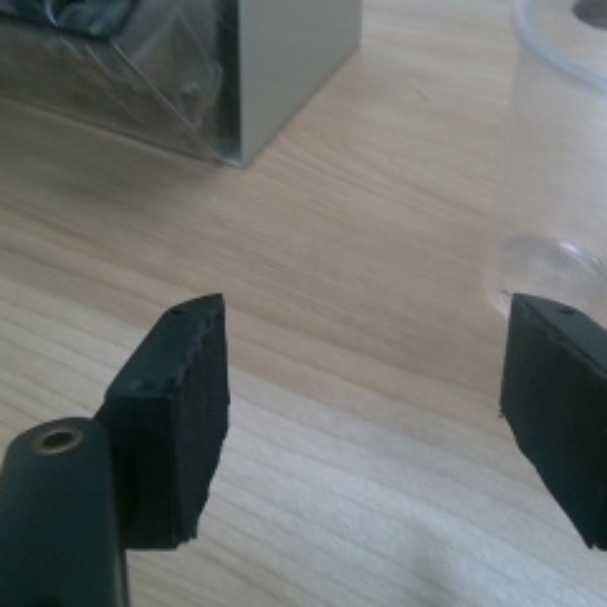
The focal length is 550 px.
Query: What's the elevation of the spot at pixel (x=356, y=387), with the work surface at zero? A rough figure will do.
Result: approximately 0 centimeters
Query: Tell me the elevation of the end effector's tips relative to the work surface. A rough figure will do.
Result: approximately 6 centimeters
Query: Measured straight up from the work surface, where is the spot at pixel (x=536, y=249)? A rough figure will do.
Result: approximately 3 centimeters
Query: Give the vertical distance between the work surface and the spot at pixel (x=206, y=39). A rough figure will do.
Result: approximately 6 centimeters
